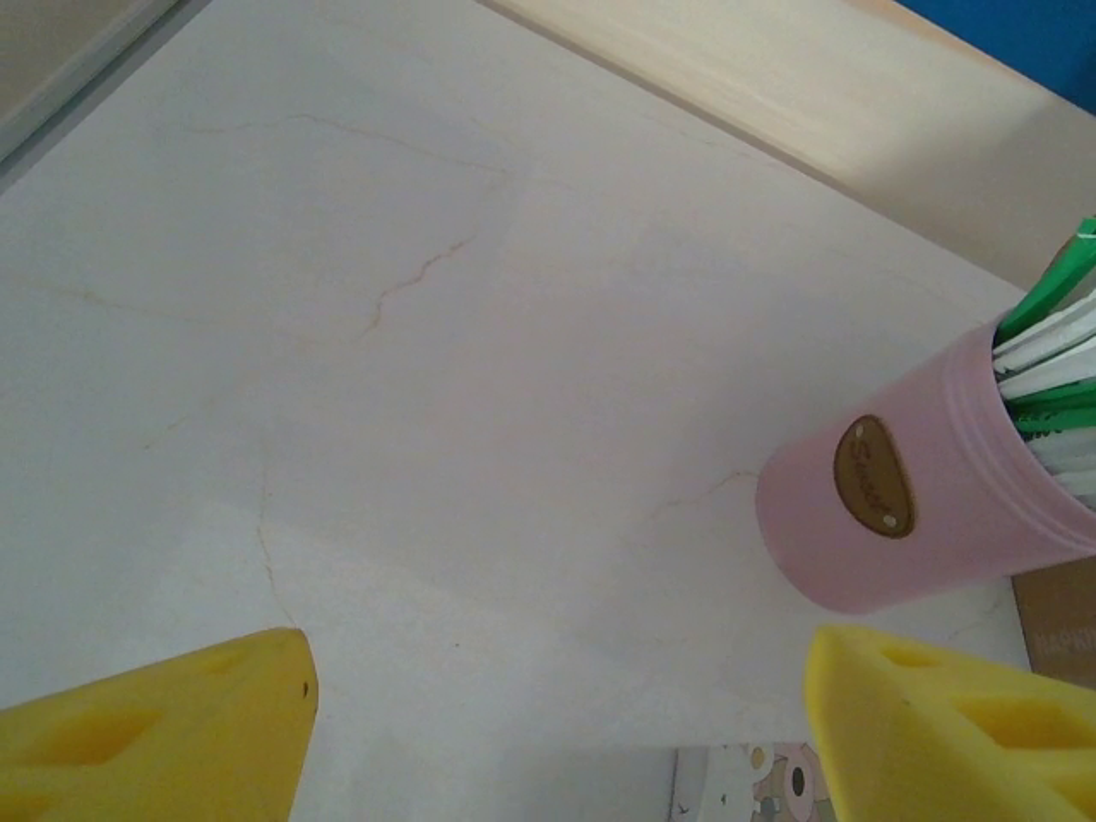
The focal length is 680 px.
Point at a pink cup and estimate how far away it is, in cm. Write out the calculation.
Location: (908, 497)
Edges: (864, 405), (960, 584)
Apparent size = √((960 − 864)² + (584 − 405)²) = 203 px
Actual size ≈ 9.0 cm
Distance = focal length × actual size / apparent size = 680 × 9.0 / 203 = 30.1 cm
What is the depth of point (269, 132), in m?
0.39
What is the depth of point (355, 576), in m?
0.29
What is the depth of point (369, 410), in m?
0.33
